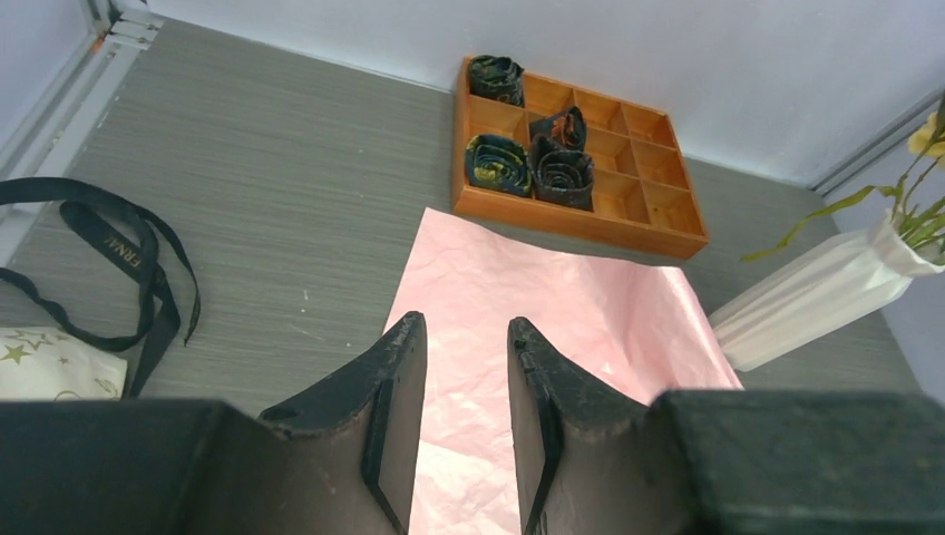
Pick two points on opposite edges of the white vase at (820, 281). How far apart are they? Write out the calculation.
True size ≈ 8.0 cm
Edge pixels: (806, 253), (842, 326)
Size in the image = √((842 - 806)² + (326 - 253)²) = 81 px
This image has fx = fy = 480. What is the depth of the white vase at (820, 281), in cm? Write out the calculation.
Depth = focal length · true size / size in the image = 480 · 8.0 / 81 = 47.4 cm
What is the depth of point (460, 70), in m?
0.691
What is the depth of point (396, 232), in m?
0.548
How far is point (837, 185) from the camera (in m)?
0.879
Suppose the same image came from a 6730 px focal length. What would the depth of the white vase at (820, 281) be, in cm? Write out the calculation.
Depth = focal length · true size / size in the image = 6730 · 8.0 / 81 = 664.7 cm
